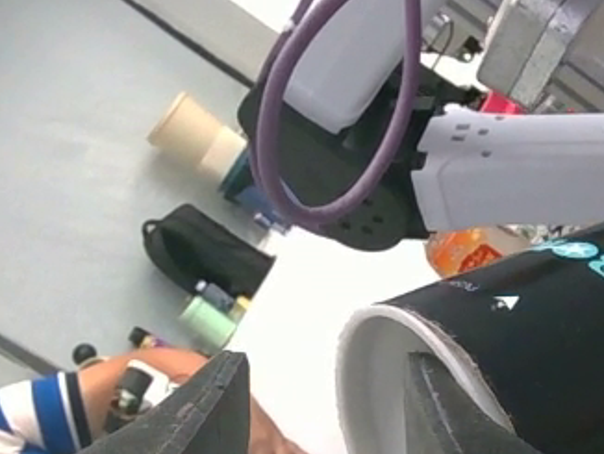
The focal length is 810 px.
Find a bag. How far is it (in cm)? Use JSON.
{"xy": [195, 249], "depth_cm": 277.3}
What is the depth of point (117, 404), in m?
1.029
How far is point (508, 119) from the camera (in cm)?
47.2
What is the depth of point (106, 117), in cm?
315.5
